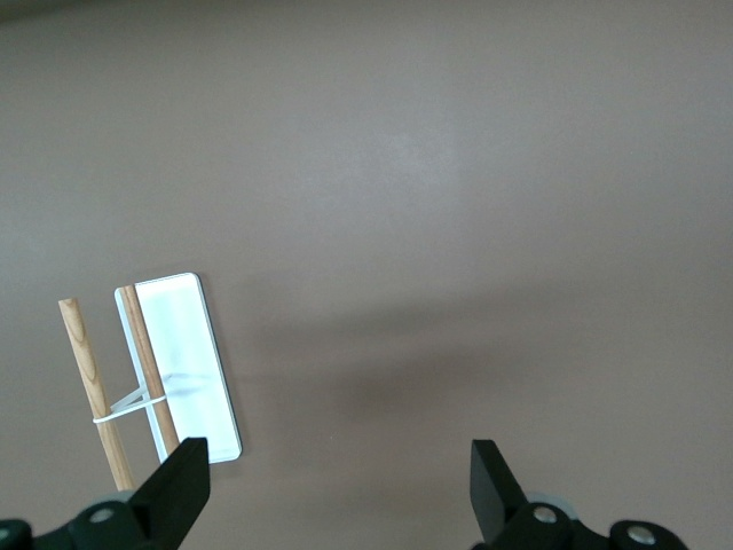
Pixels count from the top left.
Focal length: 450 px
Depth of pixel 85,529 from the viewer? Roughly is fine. Pixel 85,529 lies at roughly 10 centimetres from the camera.
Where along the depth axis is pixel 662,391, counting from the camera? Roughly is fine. The image puts pixel 662,391 at a depth of 51 centimetres.
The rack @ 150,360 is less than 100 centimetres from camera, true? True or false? True
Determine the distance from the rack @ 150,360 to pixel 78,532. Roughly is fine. The real-world distance between the rack @ 150,360 and pixel 78,532 is approximately 38 centimetres.
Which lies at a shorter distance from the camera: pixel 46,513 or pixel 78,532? Weighing pixel 46,513 against pixel 78,532 for camera distance, the nearer is pixel 78,532.
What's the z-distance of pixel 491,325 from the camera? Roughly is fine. In camera coordinates, pixel 491,325 has a depth of 51 centimetres.
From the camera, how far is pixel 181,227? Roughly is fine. Pixel 181,227 has a depth from the camera of 52 centimetres.
